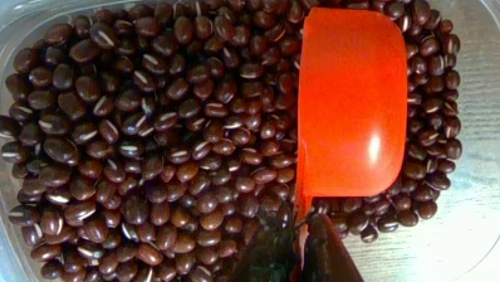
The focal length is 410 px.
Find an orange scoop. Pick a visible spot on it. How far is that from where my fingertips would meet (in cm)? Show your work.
Where the fingertips would meet: pixel (302, 233), depth ≈ 9.5 cm
Orange scoop: pixel (352, 82), depth ≈ 10.9 cm
Ahead = object depth − fingertip depth = 10.9 − 9.5 = 1.4 cm
Right of the fingertips ≈ 1.3 cm
Down from the fingertips ≈ -3.5 cm
Distance = √(ahead² + right² + down²) = √(1.4² + 1.3² + (-3.5)²) = 4.0 cm
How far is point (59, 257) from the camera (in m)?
0.121
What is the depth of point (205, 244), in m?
0.129
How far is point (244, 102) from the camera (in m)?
0.122
